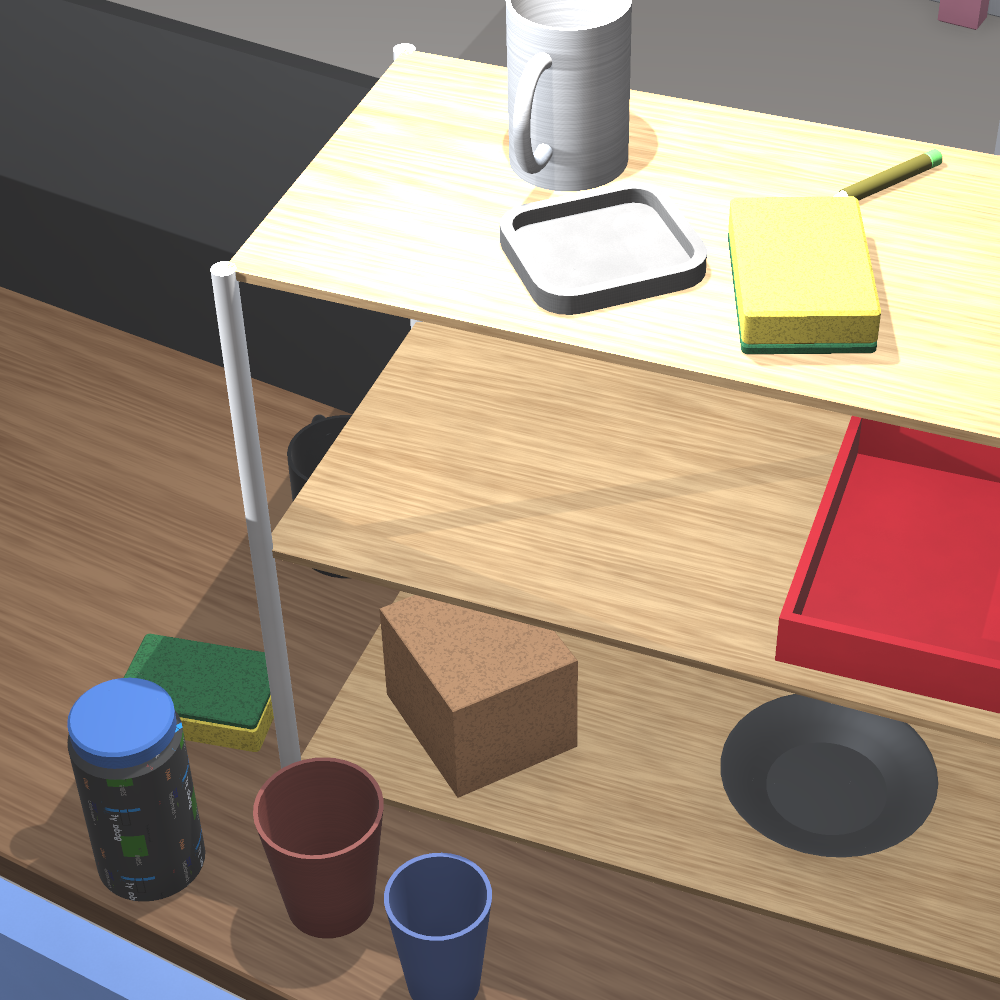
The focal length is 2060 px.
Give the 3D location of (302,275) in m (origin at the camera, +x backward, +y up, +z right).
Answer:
(-1.154, 0.126, -0.111)

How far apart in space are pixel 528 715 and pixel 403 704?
107mm

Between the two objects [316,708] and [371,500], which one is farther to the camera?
[316,708]

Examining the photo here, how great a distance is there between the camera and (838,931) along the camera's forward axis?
1338 millimetres

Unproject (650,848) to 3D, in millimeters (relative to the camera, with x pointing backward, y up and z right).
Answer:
(-1391, -235, 102)

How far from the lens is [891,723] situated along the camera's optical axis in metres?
1.445

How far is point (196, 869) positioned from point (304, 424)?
48.0 centimetres

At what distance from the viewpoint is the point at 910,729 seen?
1.437 metres

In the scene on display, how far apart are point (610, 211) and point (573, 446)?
0.225 m

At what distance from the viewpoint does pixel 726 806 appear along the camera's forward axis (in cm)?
141.7

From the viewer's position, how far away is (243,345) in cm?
119.2

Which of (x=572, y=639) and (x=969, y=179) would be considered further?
(x=572, y=639)

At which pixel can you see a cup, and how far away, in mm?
[440,910], 1312 mm

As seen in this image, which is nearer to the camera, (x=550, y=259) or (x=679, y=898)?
(x=550, y=259)

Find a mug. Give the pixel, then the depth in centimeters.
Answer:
(568, 91), 116.6 centimeters

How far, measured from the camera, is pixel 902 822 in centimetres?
138.4

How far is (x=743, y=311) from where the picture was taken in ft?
3.536

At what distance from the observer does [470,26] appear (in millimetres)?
3816

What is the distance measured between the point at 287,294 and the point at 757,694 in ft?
2.615
